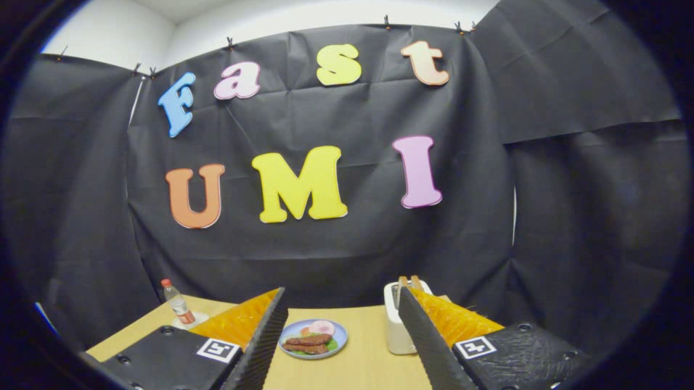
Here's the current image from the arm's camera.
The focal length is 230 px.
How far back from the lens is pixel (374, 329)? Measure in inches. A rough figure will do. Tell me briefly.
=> Relative to the camera, pixel (374, 329) sits at a depth of 24 inches.
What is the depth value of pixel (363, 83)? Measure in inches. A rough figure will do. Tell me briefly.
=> Along the camera's viewing axis, pixel (363, 83) is 34 inches out.
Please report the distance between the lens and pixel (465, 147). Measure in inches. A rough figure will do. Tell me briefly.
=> Along the camera's viewing axis, pixel (465, 147) is 33 inches out.
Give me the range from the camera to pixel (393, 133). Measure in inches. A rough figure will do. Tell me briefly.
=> The range from the camera to pixel (393, 133) is 34 inches.
